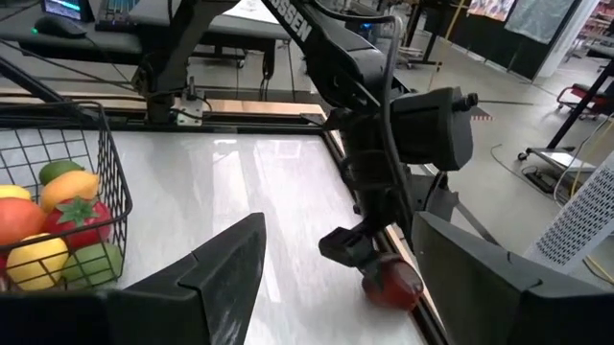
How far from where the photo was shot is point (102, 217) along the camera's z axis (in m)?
0.388

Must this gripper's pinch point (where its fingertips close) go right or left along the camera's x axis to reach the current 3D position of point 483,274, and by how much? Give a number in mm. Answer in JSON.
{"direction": "right", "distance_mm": 28}

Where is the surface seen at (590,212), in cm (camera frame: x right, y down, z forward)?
(103.8, 14.2, 114.2)

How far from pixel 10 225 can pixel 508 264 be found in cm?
47.8

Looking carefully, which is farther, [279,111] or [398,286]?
[279,111]

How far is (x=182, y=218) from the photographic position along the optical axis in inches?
19.30

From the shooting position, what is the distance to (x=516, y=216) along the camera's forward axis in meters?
2.060

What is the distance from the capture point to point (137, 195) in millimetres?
512

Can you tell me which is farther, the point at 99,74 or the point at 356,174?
the point at 99,74

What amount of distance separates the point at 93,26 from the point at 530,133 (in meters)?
3.743

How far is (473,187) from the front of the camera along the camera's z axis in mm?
2250

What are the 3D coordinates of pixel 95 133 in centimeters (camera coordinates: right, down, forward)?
(-43.3, -8.1, 61.9)

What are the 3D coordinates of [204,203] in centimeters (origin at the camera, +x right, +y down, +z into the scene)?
(-17.9, 5.0, 52.4)

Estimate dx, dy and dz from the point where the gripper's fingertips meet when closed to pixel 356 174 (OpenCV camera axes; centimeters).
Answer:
(4.1, -1.8, 24.4)

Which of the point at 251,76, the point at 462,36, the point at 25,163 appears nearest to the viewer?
the point at 25,163

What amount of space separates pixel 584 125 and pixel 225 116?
169.09 inches

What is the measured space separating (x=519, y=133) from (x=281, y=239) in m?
3.518

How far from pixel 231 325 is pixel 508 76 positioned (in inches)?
239.78

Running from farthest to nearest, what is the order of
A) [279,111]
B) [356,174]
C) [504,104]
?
[504,104] → [279,111] → [356,174]

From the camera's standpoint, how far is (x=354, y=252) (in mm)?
328

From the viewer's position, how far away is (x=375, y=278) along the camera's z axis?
381 mm

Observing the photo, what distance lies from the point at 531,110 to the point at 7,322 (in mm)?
4732

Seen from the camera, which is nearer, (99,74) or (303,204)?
(303,204)

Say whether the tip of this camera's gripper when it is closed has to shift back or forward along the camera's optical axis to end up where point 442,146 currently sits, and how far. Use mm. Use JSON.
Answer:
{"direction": "forward", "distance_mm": 172}

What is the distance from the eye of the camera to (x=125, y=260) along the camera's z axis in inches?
16.23

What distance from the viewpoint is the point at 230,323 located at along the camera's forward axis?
7.5cm

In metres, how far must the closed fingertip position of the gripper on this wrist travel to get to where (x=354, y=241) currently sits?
0.237
